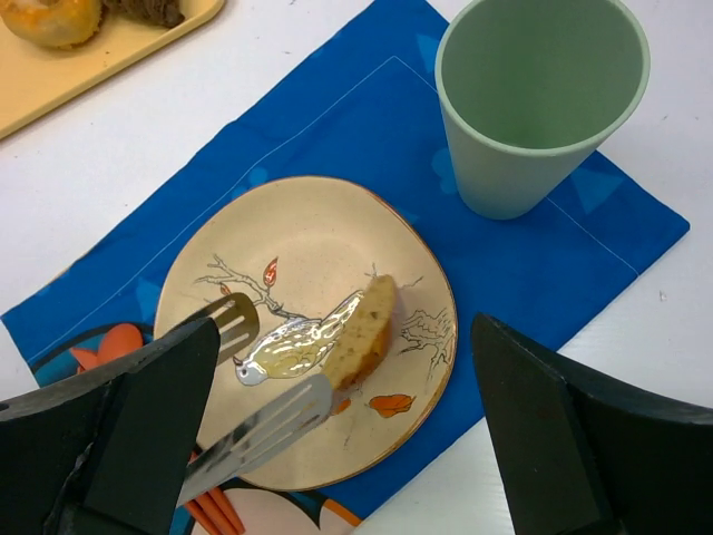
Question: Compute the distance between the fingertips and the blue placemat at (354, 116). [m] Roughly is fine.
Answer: 0.23

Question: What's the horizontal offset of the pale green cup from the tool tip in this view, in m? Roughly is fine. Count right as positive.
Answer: 0.11

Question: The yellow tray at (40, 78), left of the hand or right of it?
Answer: left

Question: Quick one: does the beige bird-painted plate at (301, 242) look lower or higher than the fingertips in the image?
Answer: higher

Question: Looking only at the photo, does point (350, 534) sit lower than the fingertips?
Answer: yes

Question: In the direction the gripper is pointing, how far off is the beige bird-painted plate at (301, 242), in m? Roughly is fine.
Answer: 0.13

